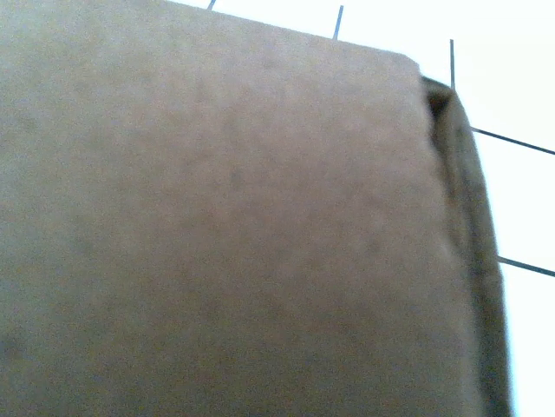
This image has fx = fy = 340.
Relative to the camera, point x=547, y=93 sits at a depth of 0.283m.
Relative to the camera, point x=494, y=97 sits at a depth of 0.270m.
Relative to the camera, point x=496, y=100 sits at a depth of 0.269m.
